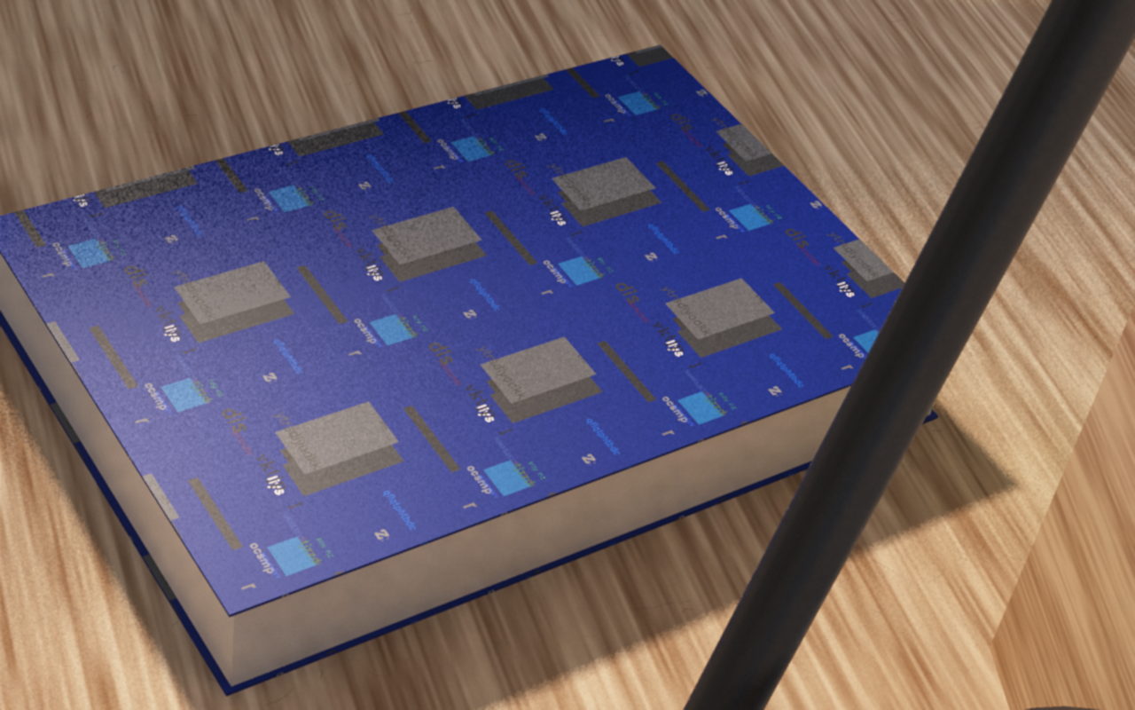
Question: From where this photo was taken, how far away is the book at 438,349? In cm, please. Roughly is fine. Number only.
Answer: 55

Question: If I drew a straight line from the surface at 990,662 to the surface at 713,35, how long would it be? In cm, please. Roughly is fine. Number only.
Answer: 28

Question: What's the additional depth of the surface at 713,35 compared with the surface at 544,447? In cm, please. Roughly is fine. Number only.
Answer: 20

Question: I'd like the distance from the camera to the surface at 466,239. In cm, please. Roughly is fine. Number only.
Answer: 59

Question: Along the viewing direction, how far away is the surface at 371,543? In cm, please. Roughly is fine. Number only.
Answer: 50

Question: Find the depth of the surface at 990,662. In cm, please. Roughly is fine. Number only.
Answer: 54

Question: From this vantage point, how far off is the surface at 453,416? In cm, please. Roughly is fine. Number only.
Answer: 54

